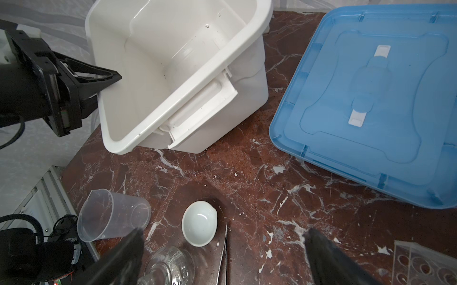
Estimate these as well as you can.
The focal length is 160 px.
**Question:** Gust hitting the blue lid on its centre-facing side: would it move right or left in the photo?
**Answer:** right

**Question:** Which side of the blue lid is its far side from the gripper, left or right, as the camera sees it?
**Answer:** right

